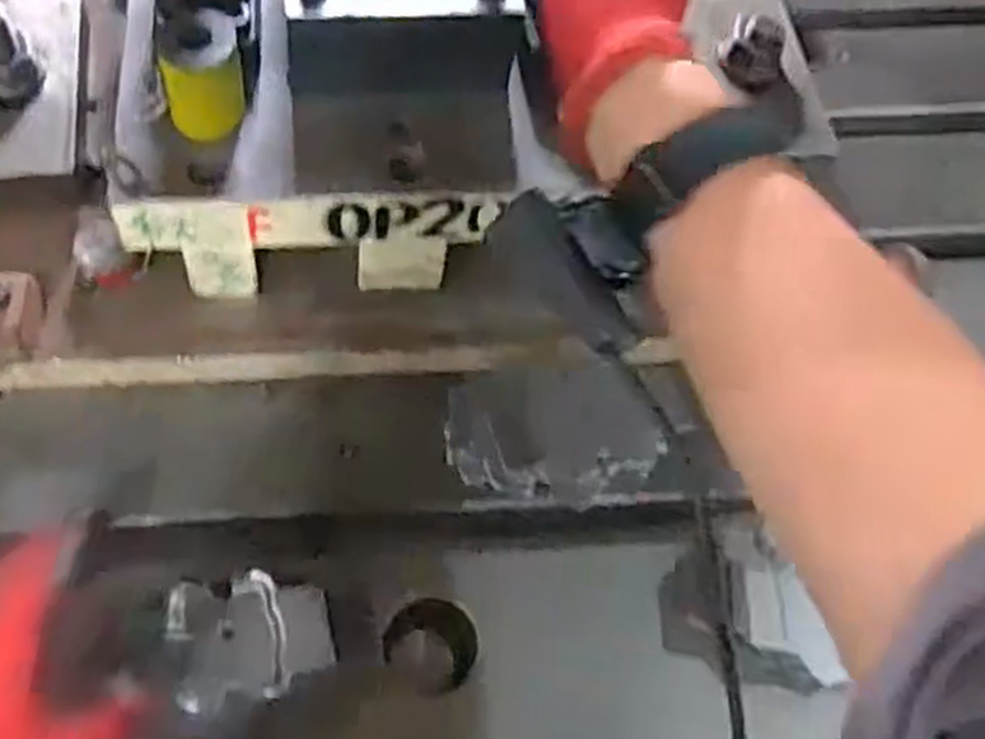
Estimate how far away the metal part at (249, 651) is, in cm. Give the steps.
Opposite edges: (166, 654), (329, 622)
True size ~ 8.5 cm
Size in pixels = sqrt((329 - 166)**2 + (654 - 622)**2) = 166 px
Focal length ~ 970 px
Distance from the camera = focal length * true size / size in pixels = 970 * 8.5 / 166 = 49.7 cm
